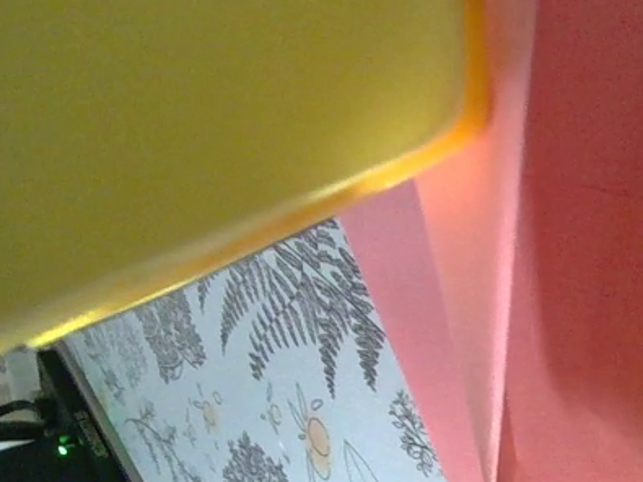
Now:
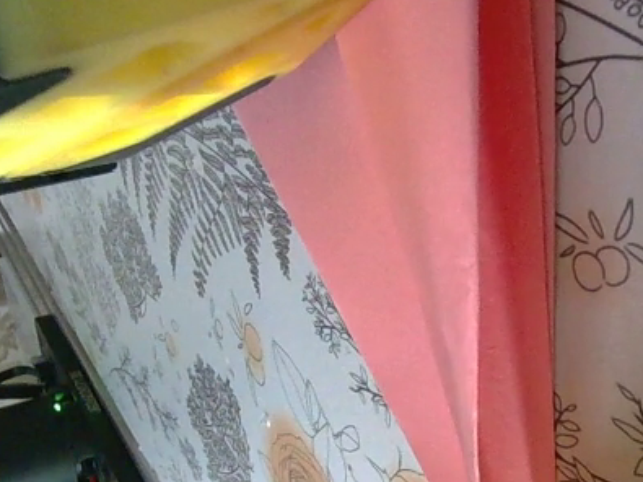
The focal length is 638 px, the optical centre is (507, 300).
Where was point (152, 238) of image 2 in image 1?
[199, 309]
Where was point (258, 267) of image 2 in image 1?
[334, 370]
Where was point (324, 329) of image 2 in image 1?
[413, 447]
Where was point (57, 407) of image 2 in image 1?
[62, 451]
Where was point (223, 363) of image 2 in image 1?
[277, 448]
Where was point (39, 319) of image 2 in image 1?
[42, 354]
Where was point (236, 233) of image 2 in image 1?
[311, 332]
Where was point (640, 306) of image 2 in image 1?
out of view
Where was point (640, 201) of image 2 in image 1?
out of view
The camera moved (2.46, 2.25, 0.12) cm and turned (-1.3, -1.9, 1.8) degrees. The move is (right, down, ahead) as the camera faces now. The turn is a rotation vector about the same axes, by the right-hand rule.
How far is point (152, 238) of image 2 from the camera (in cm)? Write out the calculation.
Match in image 1: (199, 309)
Lens distortion: small
Corrected for the turn = (199, 309) rotated by (1.3, 1.9, -1.8) degrees = (225, 304)
Shift in x = 225 - 152 = 73 px
Pixels from centre = 225 - 507 = -282 px
Depth = (focal length × move right - pixels from centre × move ahead) / shift = (638 × 2.46 - (-282) × 0.12) / 73 = (1569.48 - (-33.84)) / 73 = 1603.32 / 73 = 22.0 cm
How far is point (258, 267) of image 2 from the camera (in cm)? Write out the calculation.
Match in image 1: (334, 370)
Lens distortion: small
Corrected for the turn = (334, 370) rotated by (1.3, 1.9, -1.8) degrees = (359, 360)
Shift in x = 359 - 258 = 101 px
Pixels from centre = 359 - 507 = -148 px
Depth = (focal length × move right - pixels from centre × move ahead) / shift = (638 × 2.46 - (-148) × 0.12) / 101 = (1569.48 - (-17.76)) / 101 = 1587.24 / 101 = 15.7 cm
